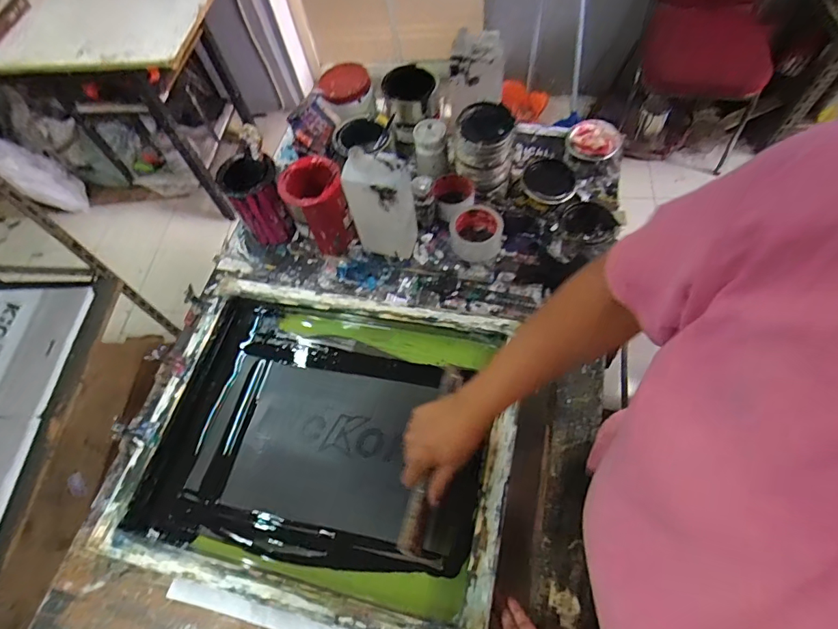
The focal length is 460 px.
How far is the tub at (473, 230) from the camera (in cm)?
84.4
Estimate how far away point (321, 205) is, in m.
0.79
